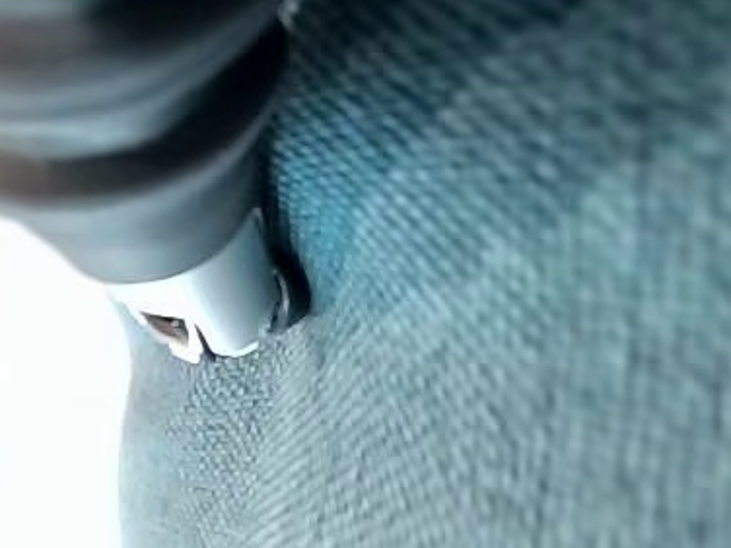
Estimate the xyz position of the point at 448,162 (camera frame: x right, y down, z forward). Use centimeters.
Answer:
(1.1, -1.5, 8.2)

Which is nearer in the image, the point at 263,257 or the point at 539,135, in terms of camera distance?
the point at 539,135

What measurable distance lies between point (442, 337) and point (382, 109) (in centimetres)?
3.3

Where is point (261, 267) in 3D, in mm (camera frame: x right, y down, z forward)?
(-17, -1, 97)

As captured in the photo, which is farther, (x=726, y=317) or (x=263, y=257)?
(x=263, y=257)

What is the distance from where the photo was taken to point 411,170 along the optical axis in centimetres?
8.6

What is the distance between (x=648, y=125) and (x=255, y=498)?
9.5cm

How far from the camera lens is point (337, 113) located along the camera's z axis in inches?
3.54

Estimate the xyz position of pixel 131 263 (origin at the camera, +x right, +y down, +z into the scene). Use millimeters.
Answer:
(-31, -1, 78)

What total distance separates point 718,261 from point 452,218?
0.031 meters

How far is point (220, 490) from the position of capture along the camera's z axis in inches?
5.08

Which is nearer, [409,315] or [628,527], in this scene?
[628,527]

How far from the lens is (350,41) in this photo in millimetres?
85

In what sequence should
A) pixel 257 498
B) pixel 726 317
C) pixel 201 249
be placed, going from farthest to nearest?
pixel 257 498
pixel 201 249
pixel 726 317

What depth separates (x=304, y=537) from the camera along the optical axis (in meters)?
0.111

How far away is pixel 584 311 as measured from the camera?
7.3 cm

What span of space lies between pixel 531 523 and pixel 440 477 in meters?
0.015

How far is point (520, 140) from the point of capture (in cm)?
7.5

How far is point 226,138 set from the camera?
0.228 ft

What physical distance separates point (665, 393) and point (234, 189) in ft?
0.177

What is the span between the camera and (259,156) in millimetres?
91

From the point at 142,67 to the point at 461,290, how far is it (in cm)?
5.0

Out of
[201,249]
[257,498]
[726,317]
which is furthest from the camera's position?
[257,498]
